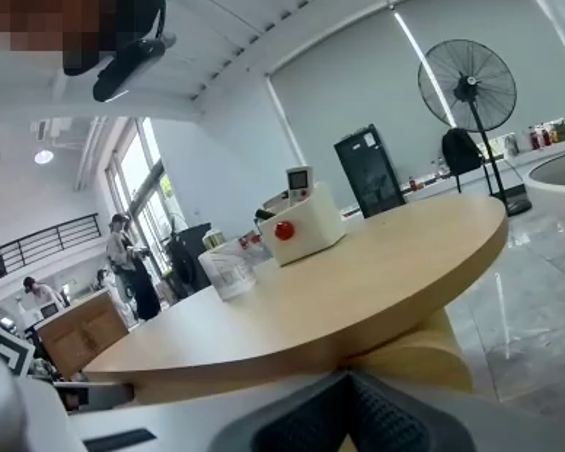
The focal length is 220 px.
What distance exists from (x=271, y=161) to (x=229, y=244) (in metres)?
2.728

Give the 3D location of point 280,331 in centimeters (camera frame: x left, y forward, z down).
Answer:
(0.3, 12.1, 6.1)

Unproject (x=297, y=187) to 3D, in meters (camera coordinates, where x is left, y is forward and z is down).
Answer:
(-0.023, 0.354, -0.061)

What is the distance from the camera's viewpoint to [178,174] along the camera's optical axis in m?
3.933

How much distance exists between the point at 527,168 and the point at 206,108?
4.233 m

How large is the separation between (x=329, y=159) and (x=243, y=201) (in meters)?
1.353

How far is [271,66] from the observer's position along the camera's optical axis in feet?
9.153

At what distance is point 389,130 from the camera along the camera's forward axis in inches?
88.30

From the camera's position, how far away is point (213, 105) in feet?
10.724

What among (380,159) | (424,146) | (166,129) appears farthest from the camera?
(166,129)

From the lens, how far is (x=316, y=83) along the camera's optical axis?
2.594m

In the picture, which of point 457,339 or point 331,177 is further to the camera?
point 331,177

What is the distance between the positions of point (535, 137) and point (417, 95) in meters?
1.362

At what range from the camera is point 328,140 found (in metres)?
2.641

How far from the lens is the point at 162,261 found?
5423mm

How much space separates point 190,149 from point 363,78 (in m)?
2.796

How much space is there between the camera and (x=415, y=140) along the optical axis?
2.104 m

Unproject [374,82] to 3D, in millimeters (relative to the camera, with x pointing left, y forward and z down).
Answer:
(-957, 2228, -1714)

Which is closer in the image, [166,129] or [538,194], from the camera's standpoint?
[538,194]

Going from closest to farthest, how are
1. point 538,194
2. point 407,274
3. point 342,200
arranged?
point 407,274 → point 538,194 → point 342,200

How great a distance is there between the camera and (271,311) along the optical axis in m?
0.170

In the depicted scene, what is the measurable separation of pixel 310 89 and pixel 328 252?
294.7 cm
